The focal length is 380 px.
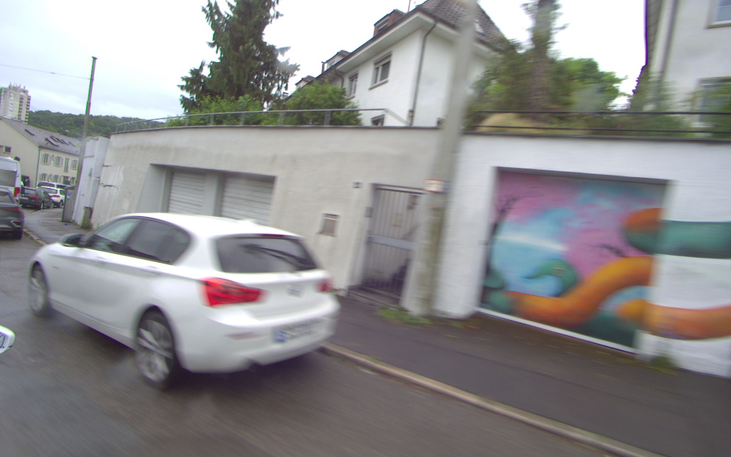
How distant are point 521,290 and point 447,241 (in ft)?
4.63

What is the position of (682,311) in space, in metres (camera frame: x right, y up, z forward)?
(4.03, -0.89, 4.80)

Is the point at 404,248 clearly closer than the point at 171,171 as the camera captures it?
Yes

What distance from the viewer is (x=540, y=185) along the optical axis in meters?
6.11

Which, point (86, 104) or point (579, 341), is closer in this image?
point (579, 341)

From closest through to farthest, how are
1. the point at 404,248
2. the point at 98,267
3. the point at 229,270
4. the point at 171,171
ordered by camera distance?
the point at 229,270 → the point at 98,267 → the point at 404,248 → the point at 171,171

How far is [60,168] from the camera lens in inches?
2359

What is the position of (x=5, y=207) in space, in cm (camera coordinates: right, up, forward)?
(-1014, 84, 1053)

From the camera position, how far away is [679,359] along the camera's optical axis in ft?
15.5

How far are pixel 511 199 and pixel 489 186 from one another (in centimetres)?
47

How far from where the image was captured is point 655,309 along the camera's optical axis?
4963mm

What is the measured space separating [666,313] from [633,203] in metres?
1.55

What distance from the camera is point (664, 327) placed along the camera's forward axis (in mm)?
4846

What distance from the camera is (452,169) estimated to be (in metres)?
5.93

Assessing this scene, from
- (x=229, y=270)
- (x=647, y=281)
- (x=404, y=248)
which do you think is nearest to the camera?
(x=229, y=270)

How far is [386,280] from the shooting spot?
27.3ft

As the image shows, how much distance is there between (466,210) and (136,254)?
15.7 feet

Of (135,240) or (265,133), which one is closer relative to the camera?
(135,240)

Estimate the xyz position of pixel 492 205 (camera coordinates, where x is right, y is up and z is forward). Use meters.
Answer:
(2.10, 0.54, 6.29)

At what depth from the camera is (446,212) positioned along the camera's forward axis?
5968 mm

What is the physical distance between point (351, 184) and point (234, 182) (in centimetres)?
484

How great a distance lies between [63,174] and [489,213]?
75579 millimetres

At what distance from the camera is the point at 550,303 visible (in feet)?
19.6
